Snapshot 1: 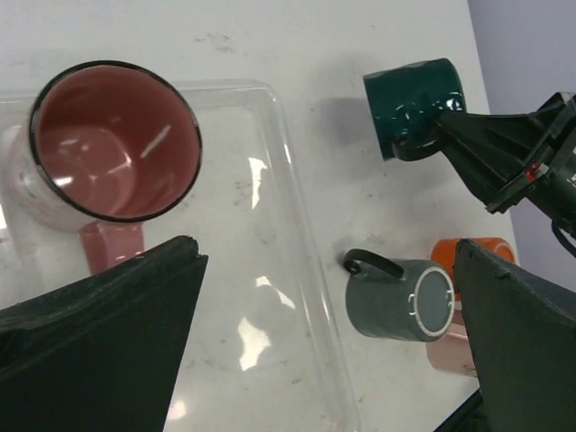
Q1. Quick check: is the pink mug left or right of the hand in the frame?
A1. left

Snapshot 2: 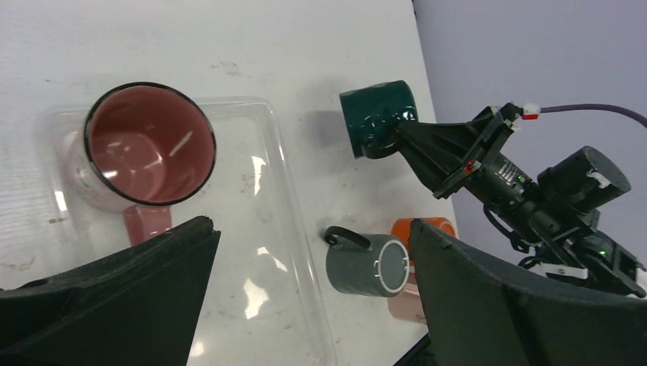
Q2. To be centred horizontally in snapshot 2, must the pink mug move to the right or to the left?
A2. right

